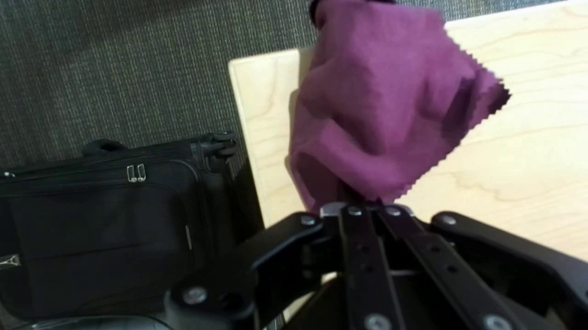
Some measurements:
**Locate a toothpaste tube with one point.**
not visible

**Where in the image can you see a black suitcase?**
(105, 238)

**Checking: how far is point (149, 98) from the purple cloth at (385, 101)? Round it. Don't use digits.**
eighty-five centimetres

